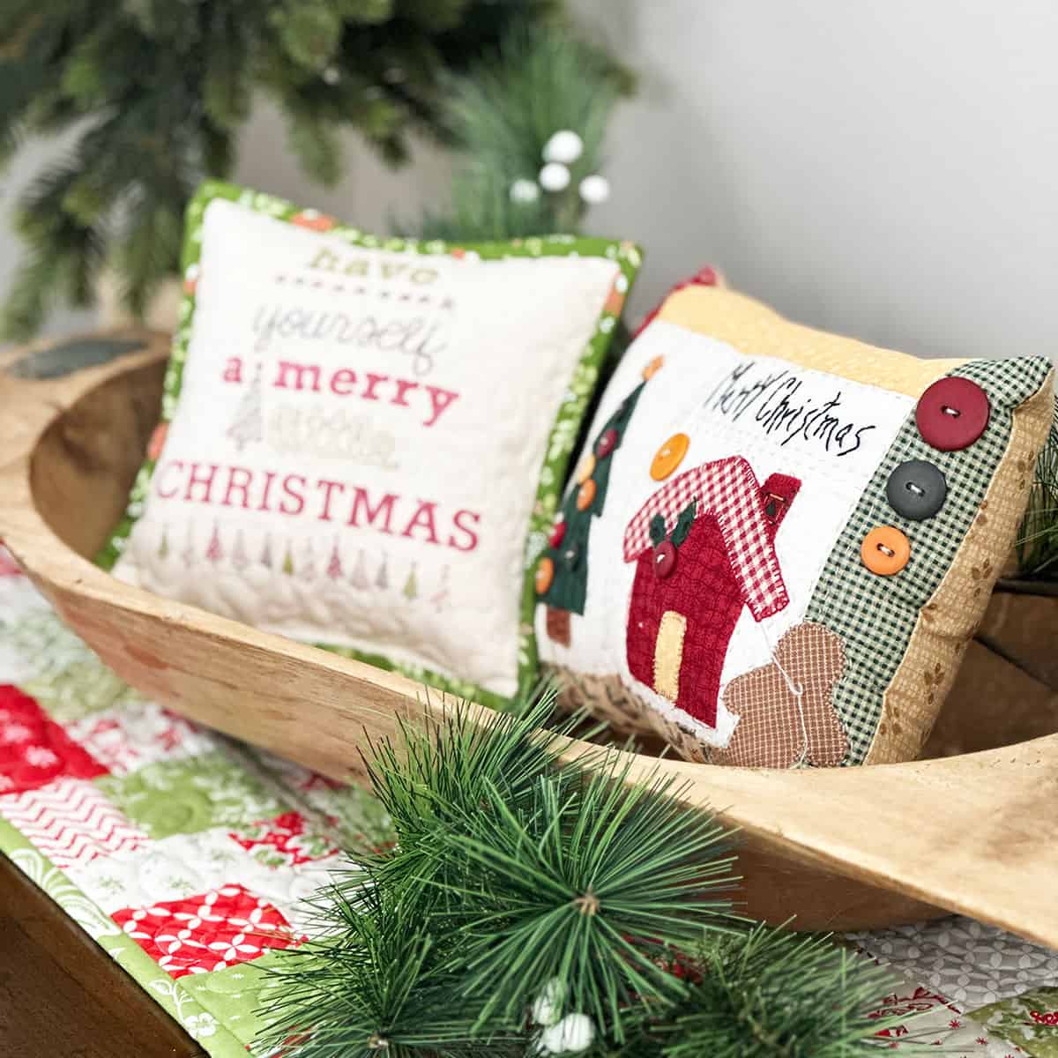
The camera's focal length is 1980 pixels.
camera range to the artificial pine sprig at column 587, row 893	29.8 in
